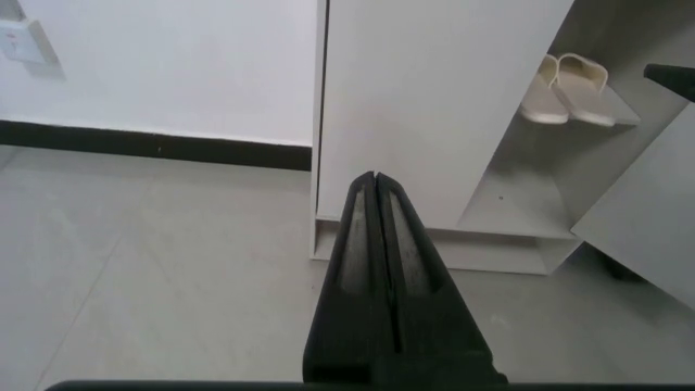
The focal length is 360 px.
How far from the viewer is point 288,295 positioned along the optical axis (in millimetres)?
562

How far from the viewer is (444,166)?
44.1 cm

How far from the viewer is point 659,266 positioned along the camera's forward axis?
484mm

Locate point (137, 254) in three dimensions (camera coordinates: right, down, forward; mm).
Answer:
(-343, 90, 578)

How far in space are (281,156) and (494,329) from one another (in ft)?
1.627

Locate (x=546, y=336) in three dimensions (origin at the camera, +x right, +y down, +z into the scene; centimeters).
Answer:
(32.1, 21.8, 56.0)

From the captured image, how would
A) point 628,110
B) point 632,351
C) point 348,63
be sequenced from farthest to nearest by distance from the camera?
point 632,351 > point 628,110 > point 348,63

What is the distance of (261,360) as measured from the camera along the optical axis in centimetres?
49.1

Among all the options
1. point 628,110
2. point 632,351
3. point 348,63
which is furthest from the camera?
point 632,351

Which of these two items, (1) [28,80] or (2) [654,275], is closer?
(2) [654,275]

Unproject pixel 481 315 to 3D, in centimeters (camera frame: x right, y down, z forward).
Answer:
(22.2, 18.9, 57.4)

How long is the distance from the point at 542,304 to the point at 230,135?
2.113 ft

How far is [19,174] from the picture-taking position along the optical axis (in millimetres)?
663

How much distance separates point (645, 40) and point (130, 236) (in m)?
0.809

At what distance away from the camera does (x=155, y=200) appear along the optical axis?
654mm

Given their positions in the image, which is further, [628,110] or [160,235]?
[160,235]

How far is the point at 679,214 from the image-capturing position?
0.439m

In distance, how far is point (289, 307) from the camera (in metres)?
0.548

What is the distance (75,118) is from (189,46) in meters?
0.293

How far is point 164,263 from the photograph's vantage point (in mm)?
574

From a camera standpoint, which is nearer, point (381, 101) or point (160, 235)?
point (381, 101)

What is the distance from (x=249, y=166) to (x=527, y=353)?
0.601m

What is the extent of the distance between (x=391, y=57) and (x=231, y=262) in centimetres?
41.9
